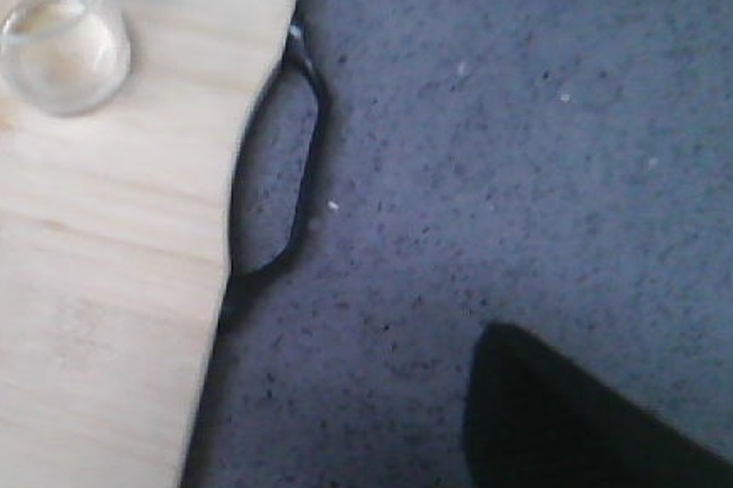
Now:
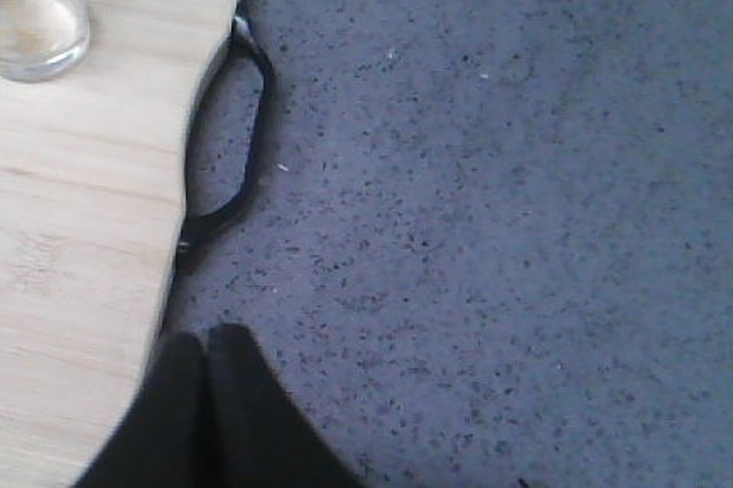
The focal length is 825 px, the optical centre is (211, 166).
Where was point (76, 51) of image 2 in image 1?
[115, 80]
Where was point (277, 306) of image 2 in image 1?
[323, 371]
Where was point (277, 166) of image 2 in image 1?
[329, 205]
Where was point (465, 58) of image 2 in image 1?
[545, 75]
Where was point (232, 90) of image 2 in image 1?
[283, 112]
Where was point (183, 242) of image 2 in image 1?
[226, 308]
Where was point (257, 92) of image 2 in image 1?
[310, 116]
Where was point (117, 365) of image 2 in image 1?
[158, 448]
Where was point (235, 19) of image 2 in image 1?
[290, 32]
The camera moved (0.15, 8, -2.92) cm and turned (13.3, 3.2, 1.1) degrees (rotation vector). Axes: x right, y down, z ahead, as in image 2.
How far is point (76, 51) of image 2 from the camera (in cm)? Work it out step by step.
Match in image 1: (115, 80)
Lens distortion: small
With the camera's turn undone = (115, 80) rotated by (-13.3, -3.2, -1.1) degrees = (68, 275)
Disparity in y = 275 - 51 = 224 px
Pixels from centre = 275 - 166 = 109 px
Depth = (focal length * move down - pixels from centre * move ahead) / disparity = (825 * 8 - 109 * (-2.92)) / 224 = (6600 - (-318.28)) / 224 = 6918.28 / 224 = 30.9 cm
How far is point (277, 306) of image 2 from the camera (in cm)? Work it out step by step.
Match in image 1: (323, 371)
Lens distortion: small
With the camera's turn undone = (323, 371) rotated by (-13.3, -3.2, -1.1) degrees = (290, 587)
Disparity in y = 587 - 306 = 281 px
Pixels from centre = 587 - 166 = 421 px
Depth = (focal length * move down - pixels from centre * move ahead) / disparity = (825 * 8 - 421 * (-2.92)) / 281 = (6600 - (-1229.32)) / 281 = 7829.32 / 281 = 27.9 cm
